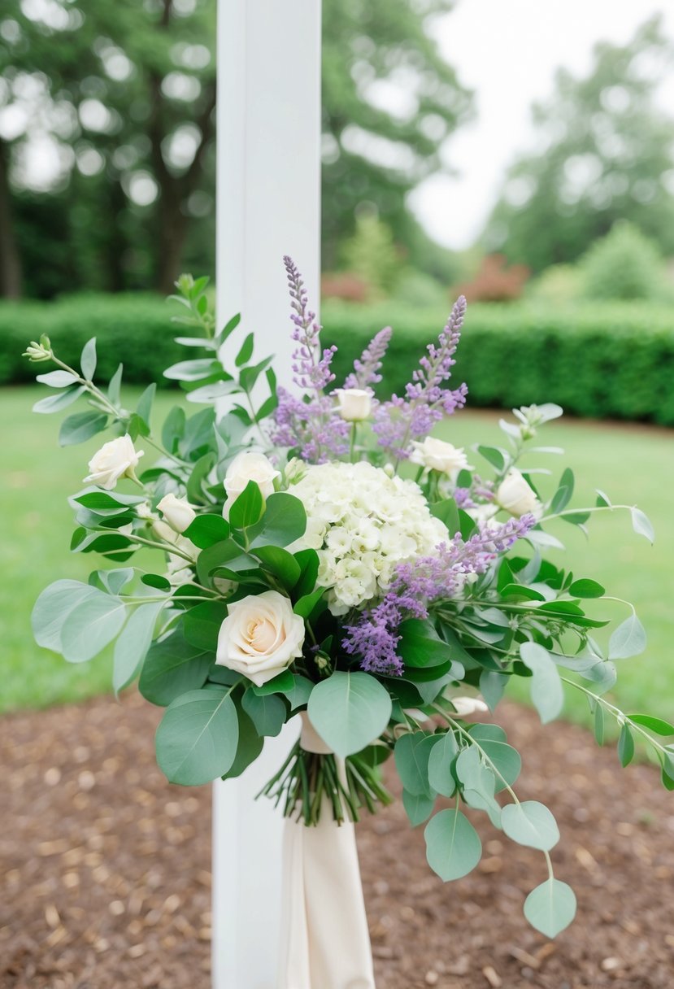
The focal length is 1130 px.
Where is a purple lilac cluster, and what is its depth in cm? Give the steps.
Location: (312, 379)
Opposite edges: (290, 258), (316, 462)
Span in the image = √((316 - 290)² + (462 - 258)²) = 206 px
Physical span ≈ 17.0 cm
Depth = focal length · physical span / span in the image = 1130 · 17.0 / 206 = 93.3 cm
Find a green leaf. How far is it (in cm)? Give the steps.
Location: (134, 644)
Opposite edges: (115, 692), (152, 601)
Span in the image = √((152 - 115)² + (692 - 601)²) = 98 px
Physical span ≈ 6.6 cm
Depth = focal length · physical span / span in the image = 1130 · 6.6 / 98 = 76.1 cm
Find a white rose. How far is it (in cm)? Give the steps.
Location: (260, 637)
Opposite edges: (234, 669), (289, 600)
Span in the image = √((289 - 234)² + (669 - 600)²) = 88 px
Physical span ≈ 6.2 cm
Depth = focal length · physical span / span in the image = 1130 · 6.2 / 88 = 79.6 cm
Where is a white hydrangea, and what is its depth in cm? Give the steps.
Location: (363, 528)
Opposite edges: (342, 463), (381, 591)
Span in the image = √((381 - 342)² + (591 - 463)²) = 134 px
Physical span ≈ 10.0 cm
Depth = focal length · physical span / span in the image = 1130 · 10.0 / 134 = 84.3 cm
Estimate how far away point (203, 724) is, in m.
0.795
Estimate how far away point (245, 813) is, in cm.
112.7
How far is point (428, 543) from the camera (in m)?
0.849
